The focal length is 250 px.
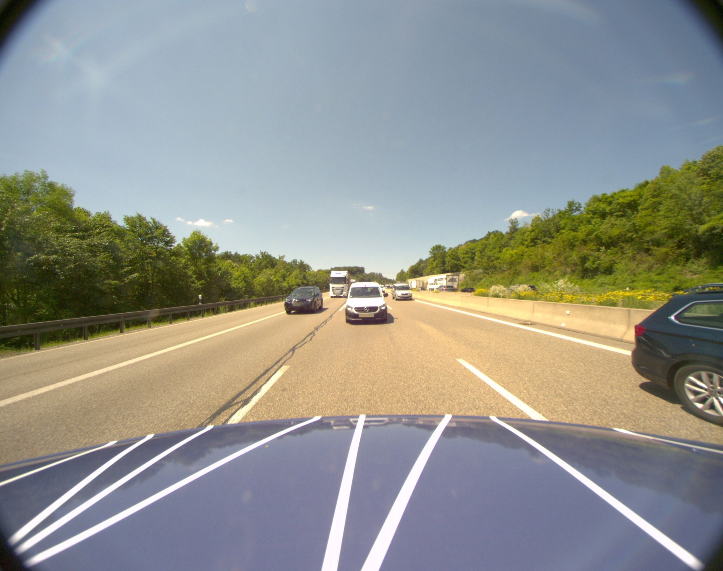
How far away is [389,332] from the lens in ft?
29.6

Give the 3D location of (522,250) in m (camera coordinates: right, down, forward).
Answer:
(36.61, -8.68, 58.17)

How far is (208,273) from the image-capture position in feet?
92.4

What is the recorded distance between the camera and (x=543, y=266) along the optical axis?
5082 cm

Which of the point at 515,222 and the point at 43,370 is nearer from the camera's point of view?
the point at 43,370

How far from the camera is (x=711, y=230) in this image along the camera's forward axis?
23.8m

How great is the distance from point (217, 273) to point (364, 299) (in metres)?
25.7

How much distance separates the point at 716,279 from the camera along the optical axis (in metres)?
23.5

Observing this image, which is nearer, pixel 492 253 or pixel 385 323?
pixel 385 323

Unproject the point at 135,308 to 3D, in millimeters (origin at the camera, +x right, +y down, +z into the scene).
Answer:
(-17203, 1506, 19165)

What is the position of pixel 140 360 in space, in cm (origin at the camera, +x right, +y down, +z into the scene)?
(-555, 180, 634)

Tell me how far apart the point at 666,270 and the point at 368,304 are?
3837cm

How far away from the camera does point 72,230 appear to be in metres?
12.8

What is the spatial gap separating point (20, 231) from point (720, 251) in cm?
5243

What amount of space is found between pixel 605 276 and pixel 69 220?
54.1m

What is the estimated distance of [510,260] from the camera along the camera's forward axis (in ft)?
203

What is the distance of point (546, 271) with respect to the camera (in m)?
50.1

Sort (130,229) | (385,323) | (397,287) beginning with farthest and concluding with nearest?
(397,287), (130,229), (385,323)

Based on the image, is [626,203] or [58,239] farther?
[626,203]

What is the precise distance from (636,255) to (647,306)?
41934mm

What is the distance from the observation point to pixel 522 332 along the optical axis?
8.59 meters

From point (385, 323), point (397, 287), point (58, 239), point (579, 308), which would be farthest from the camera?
point (397, 287)

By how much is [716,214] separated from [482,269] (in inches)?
1930
